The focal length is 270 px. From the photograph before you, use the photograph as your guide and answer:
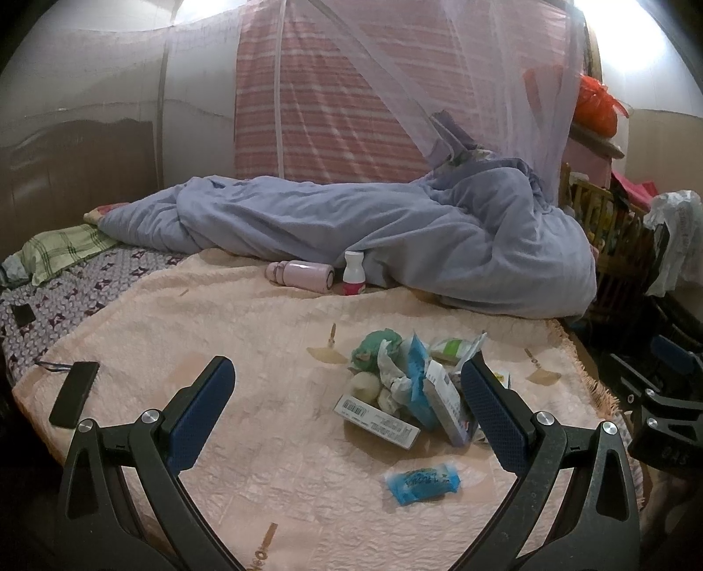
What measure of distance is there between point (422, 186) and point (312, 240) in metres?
0.345

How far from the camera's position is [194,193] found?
85.6 centimetres

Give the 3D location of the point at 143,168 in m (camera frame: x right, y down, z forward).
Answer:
(-1.375, -0.799, 1.302)

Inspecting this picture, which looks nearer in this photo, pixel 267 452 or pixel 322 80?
pixel 267 452

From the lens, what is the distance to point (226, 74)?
1.220 meters

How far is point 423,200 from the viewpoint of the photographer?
22.70 inches

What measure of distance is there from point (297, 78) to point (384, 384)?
1658mm

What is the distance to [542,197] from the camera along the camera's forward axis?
0.543 m

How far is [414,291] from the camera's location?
0.575 metres

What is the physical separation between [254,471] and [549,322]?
58.9cm

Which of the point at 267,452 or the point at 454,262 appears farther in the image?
the point at 454,262

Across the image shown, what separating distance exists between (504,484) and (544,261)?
0.384m

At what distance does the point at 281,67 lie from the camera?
1.191 meters

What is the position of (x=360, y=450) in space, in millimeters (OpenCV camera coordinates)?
(15, 200, 289)

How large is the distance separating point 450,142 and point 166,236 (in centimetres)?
90.0

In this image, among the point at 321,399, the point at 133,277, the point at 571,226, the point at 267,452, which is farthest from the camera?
the point at 133,277

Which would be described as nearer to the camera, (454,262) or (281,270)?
(454,262)

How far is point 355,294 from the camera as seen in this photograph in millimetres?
580

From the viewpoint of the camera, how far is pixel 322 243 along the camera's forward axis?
2.021 feet

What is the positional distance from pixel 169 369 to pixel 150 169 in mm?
1777

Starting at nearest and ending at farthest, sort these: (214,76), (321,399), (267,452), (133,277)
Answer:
1. (267,452)
2. (321,399)
3. (133,277)
4. (214,76)

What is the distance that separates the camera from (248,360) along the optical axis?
16.38 inches

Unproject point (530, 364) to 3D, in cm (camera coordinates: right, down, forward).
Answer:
(33.1, 14.0, 39.5)
